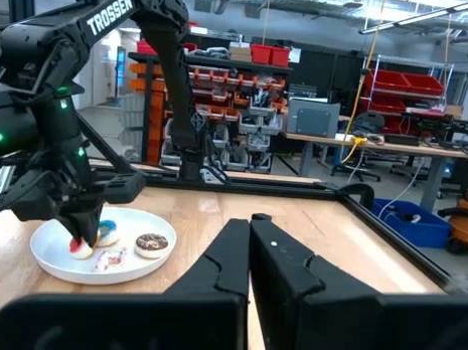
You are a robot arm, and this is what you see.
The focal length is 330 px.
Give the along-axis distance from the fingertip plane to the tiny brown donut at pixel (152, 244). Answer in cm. 29.7 cm
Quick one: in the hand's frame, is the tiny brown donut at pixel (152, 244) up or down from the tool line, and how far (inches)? Down by 8.0 in
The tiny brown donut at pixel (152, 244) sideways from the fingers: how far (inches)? Left by 4.0 in
